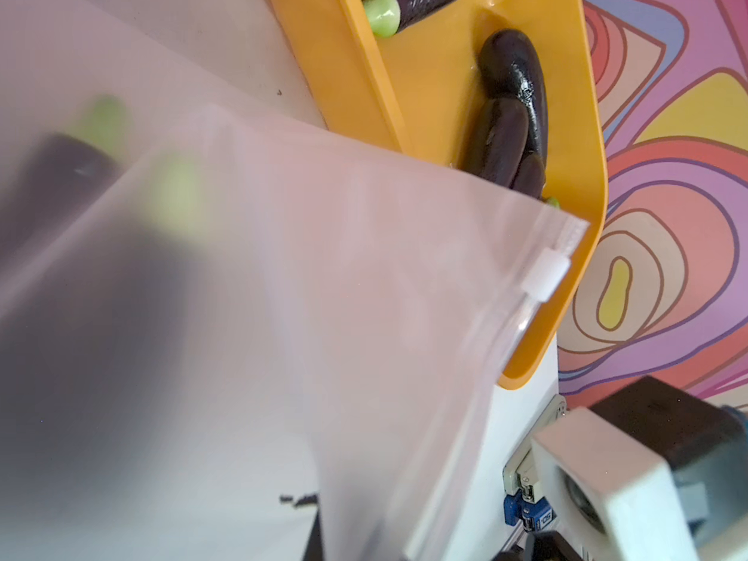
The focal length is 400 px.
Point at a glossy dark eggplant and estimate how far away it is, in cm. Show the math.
Pixel: (494, 153)
Opposite edges: (473, 131), (523, 147)
Size in the image = √((523 - 473)² + (147 - 131)²) = 52 px
Actual size ≈ 4.1 cm
Distance from the camera = focal length · actual size / size in the image = 400 · 4.1 / 52 = 31.5 cm
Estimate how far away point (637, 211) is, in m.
0.47
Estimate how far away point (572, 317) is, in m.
0.56
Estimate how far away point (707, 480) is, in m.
0.11
